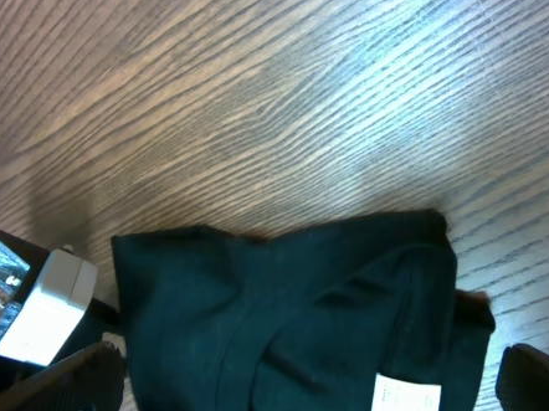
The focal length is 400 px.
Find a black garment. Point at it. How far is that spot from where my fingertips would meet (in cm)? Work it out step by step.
Where the fingertips would meet: at (309, 364), depth ≈ 9.5 cm
Black garment: at (268, 323), depth ≈ 25.2 cm
Ahead = object depth − fingertip depth = 25.2 − 9.5 = 15.7 cm
Right of the fingertips ≈ -2.6 cm
Down from the fingertips ≈ 3.2 cm
Distance = √(ahead² + right² + down²) = √(15.7² + (-2.6)² + 3.2²) = 16.2 cm
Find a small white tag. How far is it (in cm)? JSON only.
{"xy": [406, 400], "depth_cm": 21.0}
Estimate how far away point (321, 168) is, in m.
0.233
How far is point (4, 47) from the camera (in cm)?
28.5
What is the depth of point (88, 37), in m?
0.261
